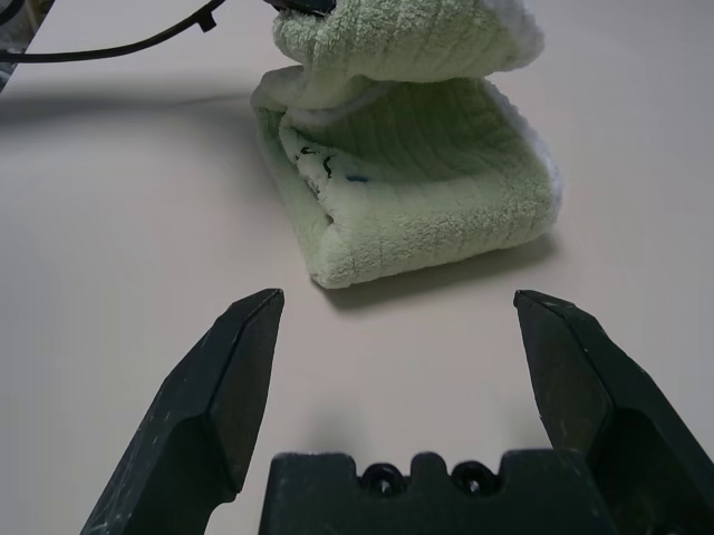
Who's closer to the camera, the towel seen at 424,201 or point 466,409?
That would be point 466,409.
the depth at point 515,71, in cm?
I'd say 39.8 centimetres.
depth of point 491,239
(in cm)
Around 20.1 centimetres.
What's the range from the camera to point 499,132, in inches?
Somewhere near 8.8 inches.
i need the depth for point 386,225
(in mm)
It's 188 millimetres away.
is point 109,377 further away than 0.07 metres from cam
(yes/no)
Yes
